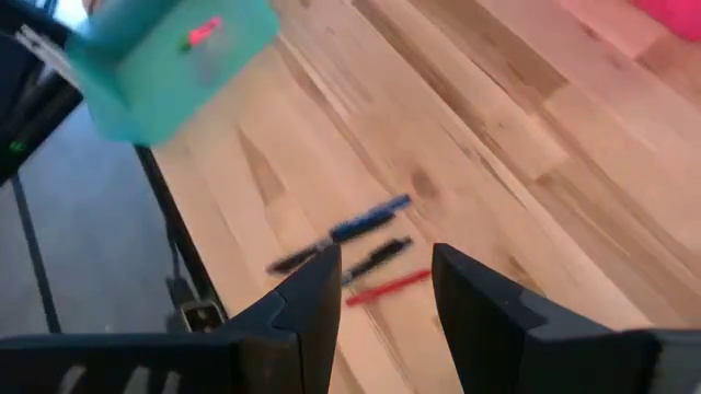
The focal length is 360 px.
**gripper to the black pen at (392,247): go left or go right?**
Right, as far as I can tell.

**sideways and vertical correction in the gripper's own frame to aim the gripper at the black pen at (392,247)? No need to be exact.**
The gripper should go 2 cm right and 10 cm down.

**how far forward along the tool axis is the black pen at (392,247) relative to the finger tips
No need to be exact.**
That'd be 20 cm.

